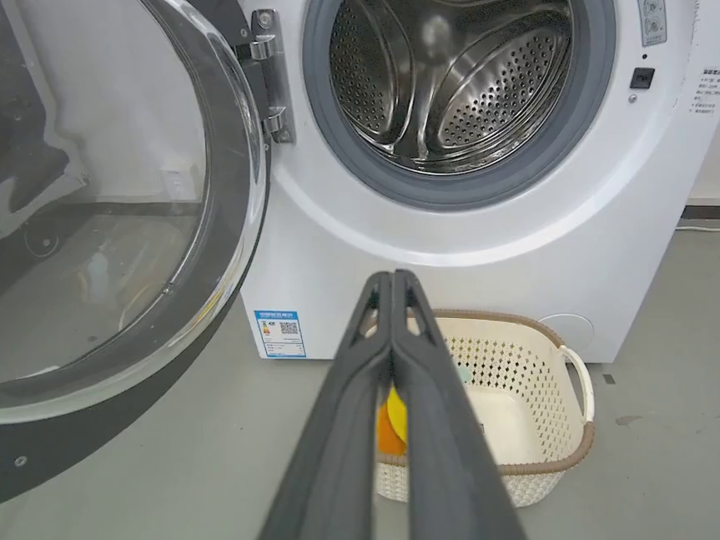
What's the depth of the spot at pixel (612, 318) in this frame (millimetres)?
592
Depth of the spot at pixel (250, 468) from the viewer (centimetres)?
60.6
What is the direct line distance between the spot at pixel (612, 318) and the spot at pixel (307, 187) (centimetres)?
49.4
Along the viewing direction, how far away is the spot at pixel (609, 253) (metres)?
0.523
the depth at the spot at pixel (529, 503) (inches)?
19.6
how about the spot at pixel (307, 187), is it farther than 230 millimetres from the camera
Yep
